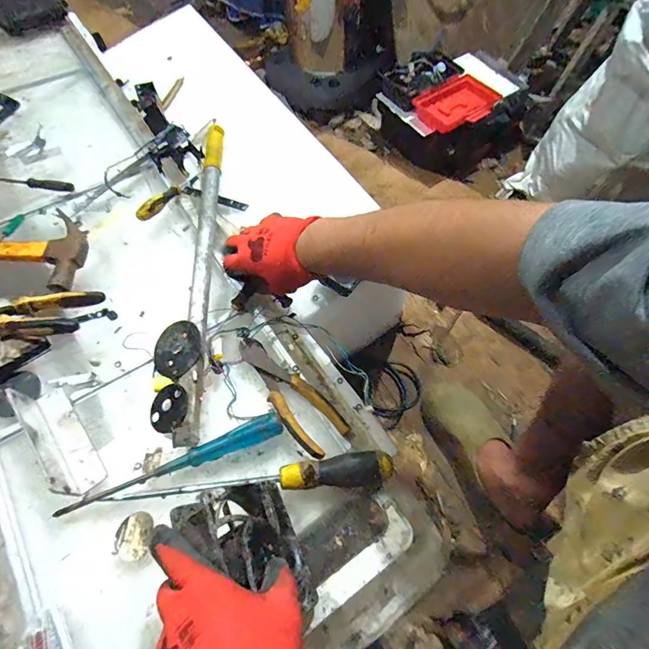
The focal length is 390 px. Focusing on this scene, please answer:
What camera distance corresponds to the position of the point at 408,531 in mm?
416

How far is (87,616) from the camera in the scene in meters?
0.370

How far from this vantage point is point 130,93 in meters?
0.769

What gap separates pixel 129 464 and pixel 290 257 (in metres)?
0.293

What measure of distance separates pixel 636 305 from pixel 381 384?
605 mm

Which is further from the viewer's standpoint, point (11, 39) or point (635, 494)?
point (11, 39)

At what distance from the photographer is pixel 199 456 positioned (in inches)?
17.00

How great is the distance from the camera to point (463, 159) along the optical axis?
105.0cm

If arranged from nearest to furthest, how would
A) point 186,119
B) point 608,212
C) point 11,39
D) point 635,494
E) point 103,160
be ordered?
1. point 608,212
2. point 635,494
3. point 103,160
4. point 186,119
5. point 11,39

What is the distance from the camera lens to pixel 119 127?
71.0 cm

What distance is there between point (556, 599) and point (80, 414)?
1.895ft

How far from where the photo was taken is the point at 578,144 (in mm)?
909

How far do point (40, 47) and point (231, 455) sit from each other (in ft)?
3.211

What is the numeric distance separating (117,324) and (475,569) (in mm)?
666

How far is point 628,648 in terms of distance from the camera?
26.5 centimetres

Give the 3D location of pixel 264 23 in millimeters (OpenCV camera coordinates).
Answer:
(-213, -1061, 1381)

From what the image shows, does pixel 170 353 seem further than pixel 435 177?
No

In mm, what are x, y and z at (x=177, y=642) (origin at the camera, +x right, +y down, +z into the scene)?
(-91, 196, 242)

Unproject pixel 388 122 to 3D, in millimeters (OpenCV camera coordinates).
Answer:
(180, -565, 1094)

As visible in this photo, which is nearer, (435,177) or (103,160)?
(103,160)

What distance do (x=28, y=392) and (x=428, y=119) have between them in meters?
0.996

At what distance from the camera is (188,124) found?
0.727 meters

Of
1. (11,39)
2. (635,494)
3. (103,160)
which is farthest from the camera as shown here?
(11,39)
